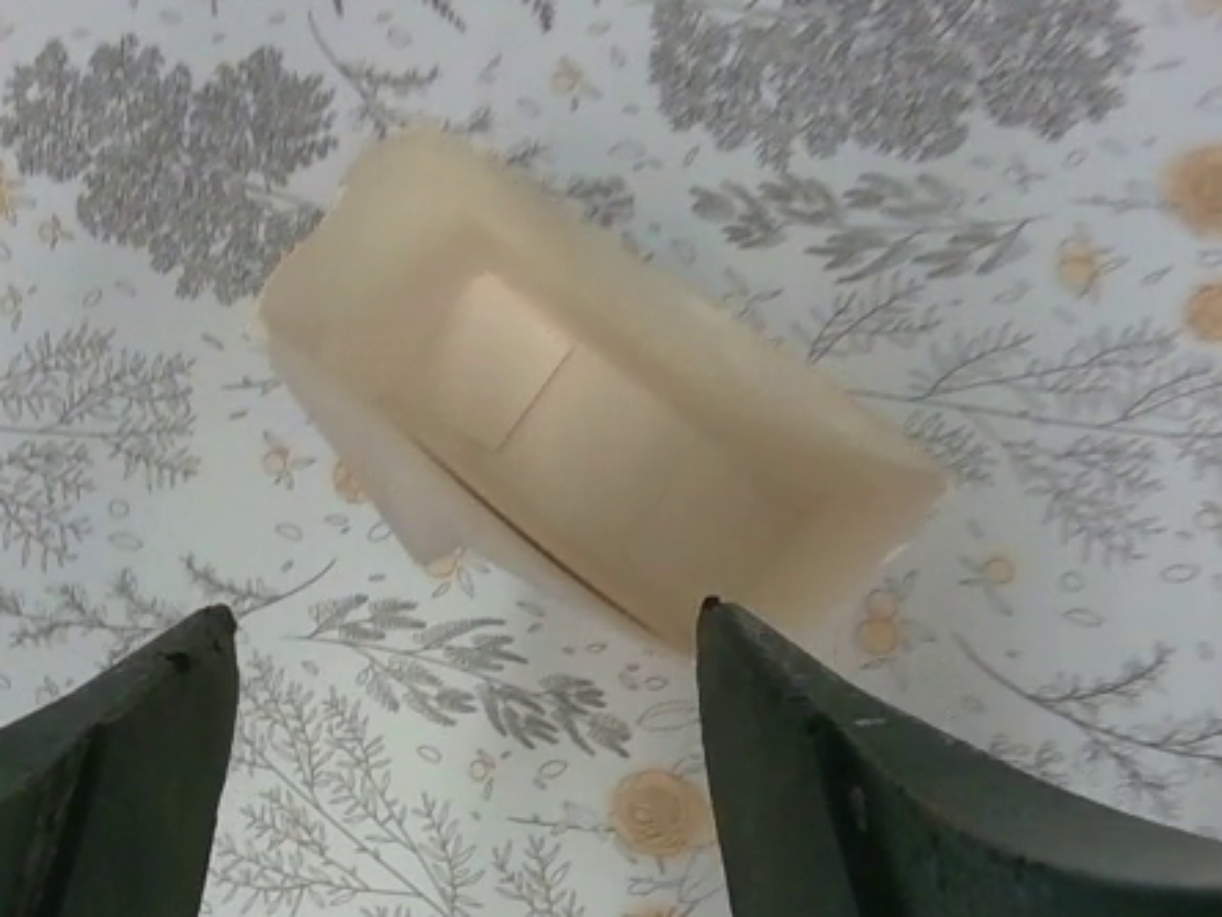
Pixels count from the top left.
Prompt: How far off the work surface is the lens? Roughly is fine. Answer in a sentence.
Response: The camera is at 347 mm.

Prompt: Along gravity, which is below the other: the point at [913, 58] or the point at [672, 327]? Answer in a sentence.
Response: The point at [913, 58] is lower.

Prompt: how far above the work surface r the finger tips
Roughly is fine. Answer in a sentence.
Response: The drop is 198 mm.

